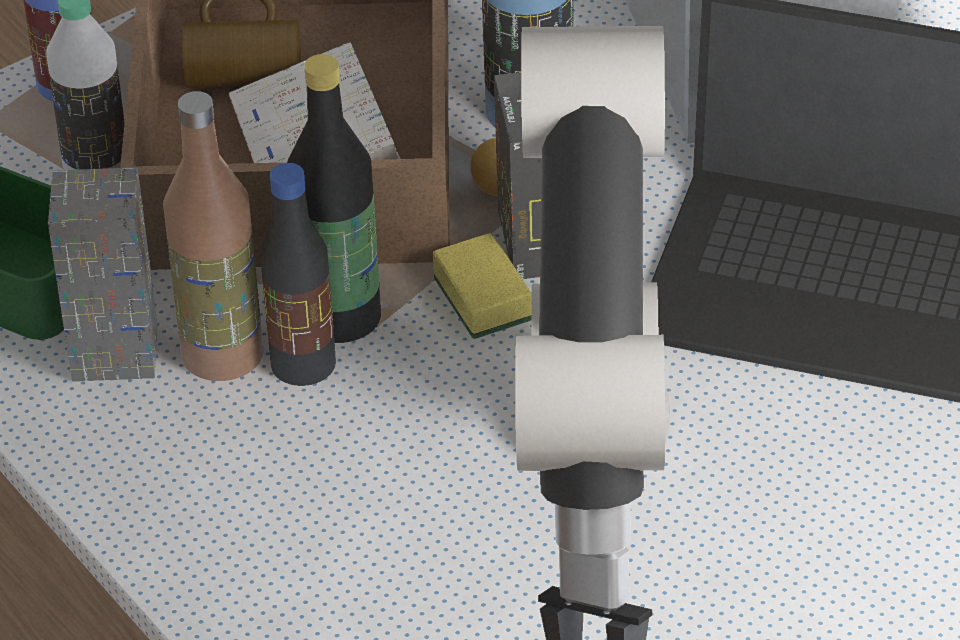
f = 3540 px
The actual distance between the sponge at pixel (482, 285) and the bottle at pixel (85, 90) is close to 43 centimeters.
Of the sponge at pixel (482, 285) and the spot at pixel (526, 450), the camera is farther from the sponge at pixel (482, 285).
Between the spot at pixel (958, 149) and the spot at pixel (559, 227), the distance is 74 centimeters.
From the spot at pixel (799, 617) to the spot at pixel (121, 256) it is 68 centimeters.
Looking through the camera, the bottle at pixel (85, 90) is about 335 centimeters away.
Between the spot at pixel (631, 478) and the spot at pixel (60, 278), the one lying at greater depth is the spot at pixel (60, 278).
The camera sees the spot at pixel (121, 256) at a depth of 313 centimeters.
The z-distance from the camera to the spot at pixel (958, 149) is 329 centimeters.
